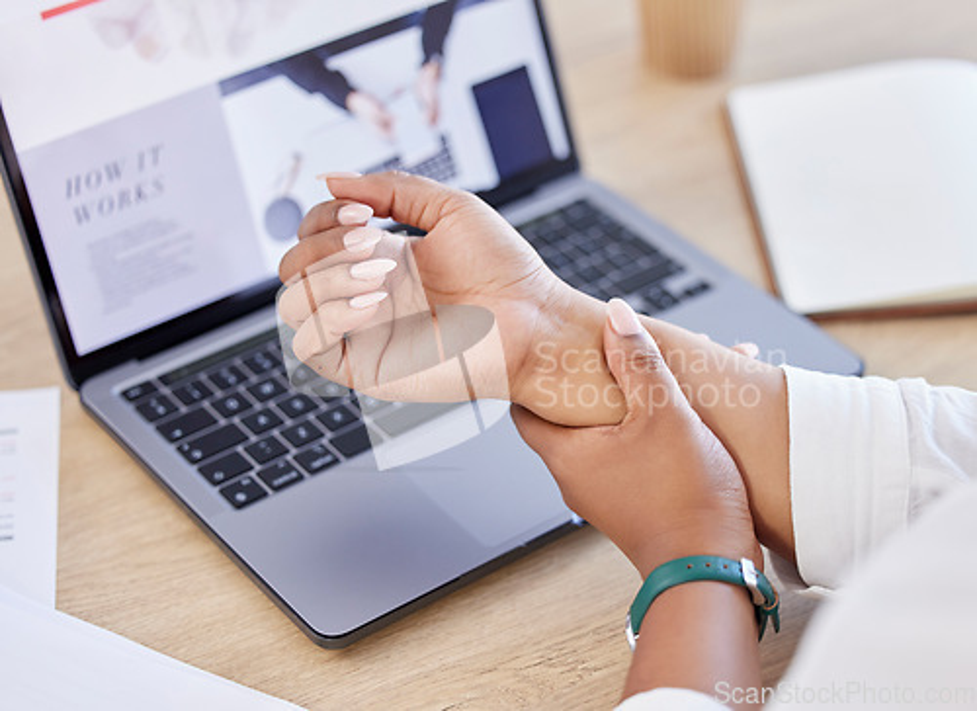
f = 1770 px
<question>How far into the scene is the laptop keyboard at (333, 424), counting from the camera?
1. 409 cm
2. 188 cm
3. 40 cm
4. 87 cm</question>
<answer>4. 87 cm</answer>
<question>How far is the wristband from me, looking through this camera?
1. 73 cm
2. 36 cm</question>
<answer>1. 73 cm</answer>
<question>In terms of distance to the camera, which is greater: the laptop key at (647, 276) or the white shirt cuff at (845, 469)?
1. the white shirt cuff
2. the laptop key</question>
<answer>2. the laptop key</answer>
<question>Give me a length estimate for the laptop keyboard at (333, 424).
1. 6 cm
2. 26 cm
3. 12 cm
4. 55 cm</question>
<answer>2. 26 cm</answer>
